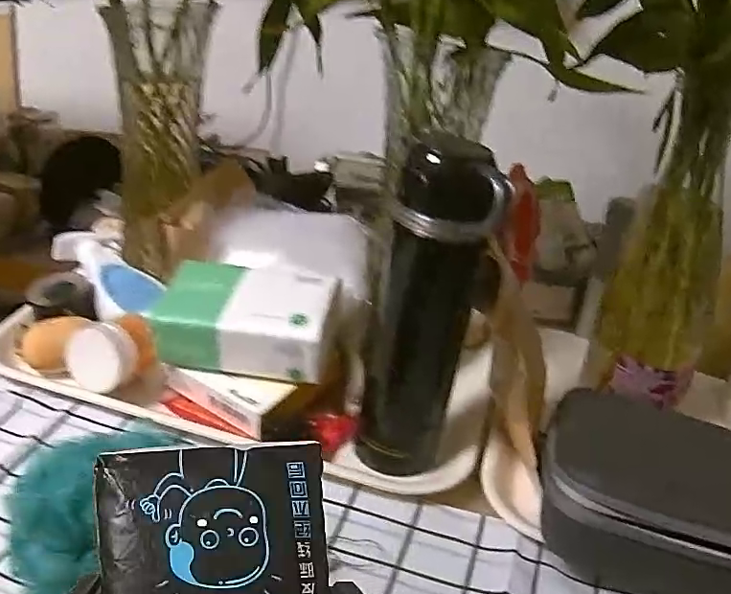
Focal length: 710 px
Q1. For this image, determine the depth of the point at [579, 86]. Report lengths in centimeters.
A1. 52.1 cm.

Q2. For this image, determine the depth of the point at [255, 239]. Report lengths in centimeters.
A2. 65.8 cm.

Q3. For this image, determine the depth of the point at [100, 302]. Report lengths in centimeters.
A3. 62.5 cm.

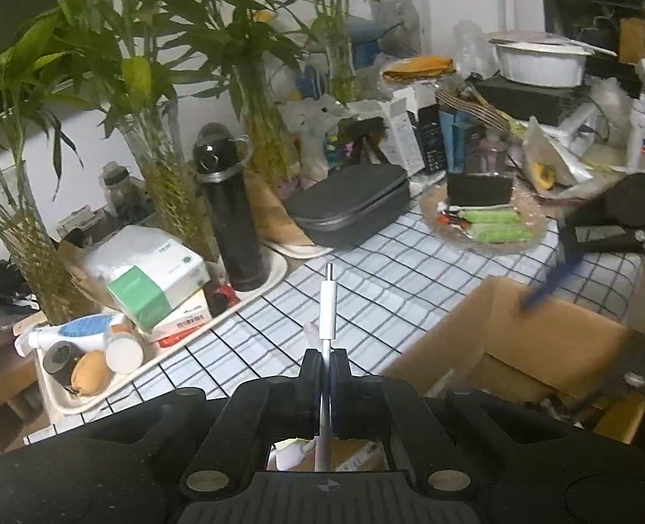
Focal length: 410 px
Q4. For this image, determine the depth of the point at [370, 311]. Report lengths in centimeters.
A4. 55.4 cm.

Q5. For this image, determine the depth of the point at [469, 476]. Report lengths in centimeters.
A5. 5.9 cm.

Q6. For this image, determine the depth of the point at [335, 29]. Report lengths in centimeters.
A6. 78.4 cm.

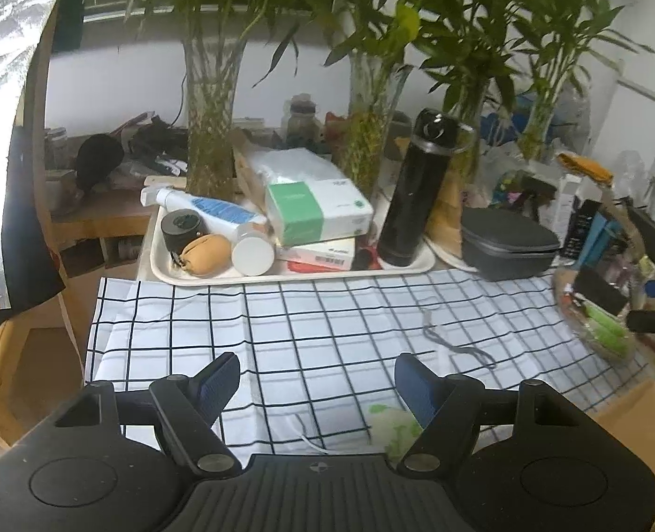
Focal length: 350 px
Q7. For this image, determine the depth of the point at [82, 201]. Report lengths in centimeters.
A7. 66.7 cm.

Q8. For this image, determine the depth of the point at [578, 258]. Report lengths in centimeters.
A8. 66.5 cm.

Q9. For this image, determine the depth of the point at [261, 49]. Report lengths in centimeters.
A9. 86.4 cm.

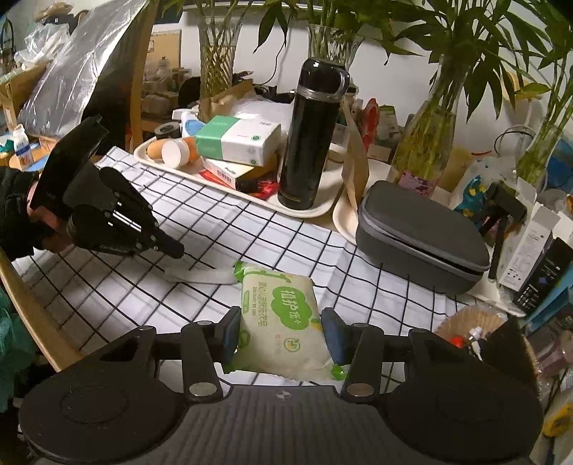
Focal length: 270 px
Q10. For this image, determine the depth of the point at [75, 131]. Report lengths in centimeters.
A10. 18.8 cm.

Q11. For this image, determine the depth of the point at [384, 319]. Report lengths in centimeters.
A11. 32.0 cm.

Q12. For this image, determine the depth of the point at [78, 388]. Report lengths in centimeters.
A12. 4.5 cm.

